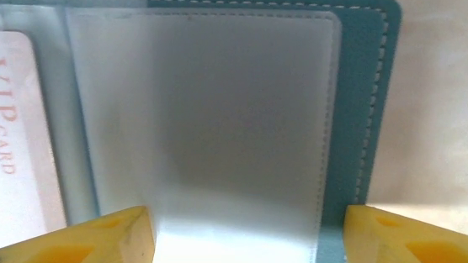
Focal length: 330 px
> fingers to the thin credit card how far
The gap is 7.1cm.
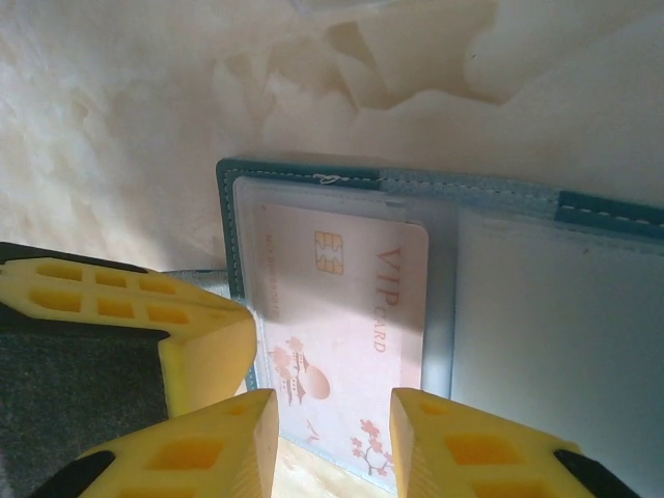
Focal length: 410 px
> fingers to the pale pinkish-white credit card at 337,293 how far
The gap is 3.5cm.
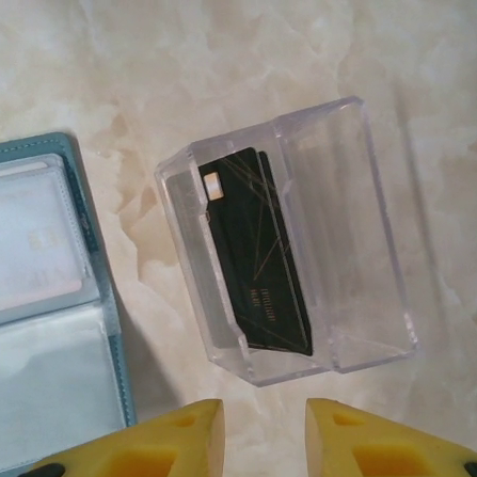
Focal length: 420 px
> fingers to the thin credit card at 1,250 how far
The gap is 15.7cm.
